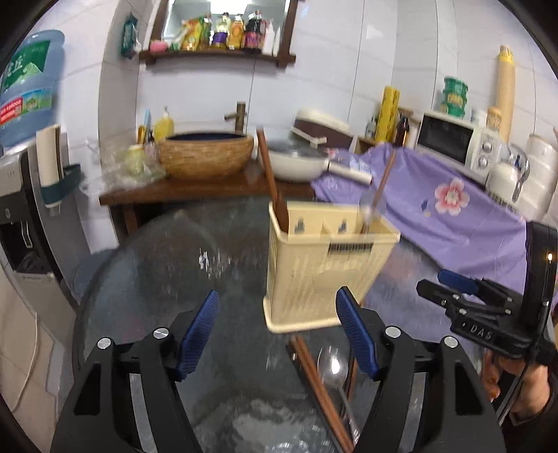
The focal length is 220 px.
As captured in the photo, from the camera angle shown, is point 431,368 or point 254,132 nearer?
point 431,368

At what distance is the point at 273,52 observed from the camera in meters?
0.746

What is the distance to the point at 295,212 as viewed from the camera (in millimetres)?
251

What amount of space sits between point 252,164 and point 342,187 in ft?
1.374

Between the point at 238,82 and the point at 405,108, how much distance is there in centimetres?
93.5

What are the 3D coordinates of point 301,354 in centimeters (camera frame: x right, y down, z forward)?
(2.9, 15.2, 23.9)

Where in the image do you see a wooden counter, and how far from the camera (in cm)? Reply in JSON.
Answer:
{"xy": [195, 190], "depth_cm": 64.9}

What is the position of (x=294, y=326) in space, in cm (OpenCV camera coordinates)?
(2.3, 12.8, 27.6)

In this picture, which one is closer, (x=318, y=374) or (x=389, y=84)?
(x=318, y=374)

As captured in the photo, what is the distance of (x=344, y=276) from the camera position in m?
0.230

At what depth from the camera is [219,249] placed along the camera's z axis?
0.412 metres

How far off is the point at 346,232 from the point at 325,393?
0.210 m

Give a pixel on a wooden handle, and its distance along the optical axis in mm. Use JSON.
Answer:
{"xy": [382, 185], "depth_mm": 259}

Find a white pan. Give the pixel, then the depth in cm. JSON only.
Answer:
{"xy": [296, 166], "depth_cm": 72.7}

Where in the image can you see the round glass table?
(157, 272)

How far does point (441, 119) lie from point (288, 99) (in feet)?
2.630

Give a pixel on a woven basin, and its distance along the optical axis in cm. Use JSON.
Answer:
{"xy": [206, 157], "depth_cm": 63.5}

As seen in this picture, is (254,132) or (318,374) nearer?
(318,374)

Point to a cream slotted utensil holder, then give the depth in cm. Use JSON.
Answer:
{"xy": [314, 275], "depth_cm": 21.9}

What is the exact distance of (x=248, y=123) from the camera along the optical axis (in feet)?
3.272

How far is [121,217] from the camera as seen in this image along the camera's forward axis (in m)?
0.681

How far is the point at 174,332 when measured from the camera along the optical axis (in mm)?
77

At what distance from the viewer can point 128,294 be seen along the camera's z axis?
27.5 cm
